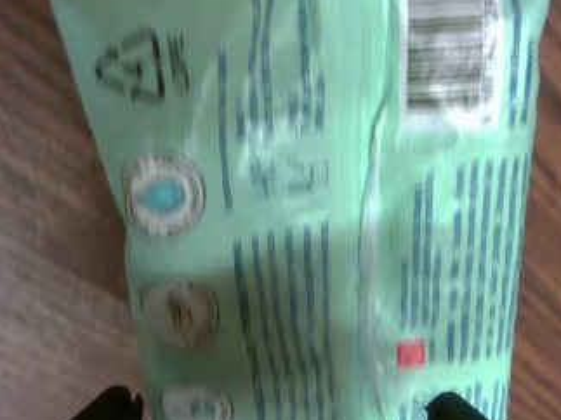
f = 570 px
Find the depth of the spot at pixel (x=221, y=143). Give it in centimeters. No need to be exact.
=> 8
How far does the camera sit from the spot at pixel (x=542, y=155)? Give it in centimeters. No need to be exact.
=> 12
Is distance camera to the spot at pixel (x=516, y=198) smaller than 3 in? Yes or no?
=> no
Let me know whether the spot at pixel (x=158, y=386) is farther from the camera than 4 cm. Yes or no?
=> yes
